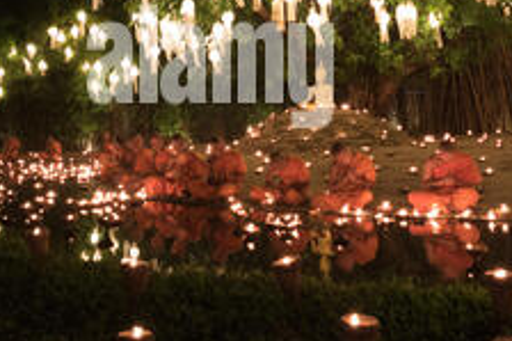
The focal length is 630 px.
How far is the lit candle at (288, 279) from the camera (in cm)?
424.6
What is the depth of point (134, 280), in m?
4.352
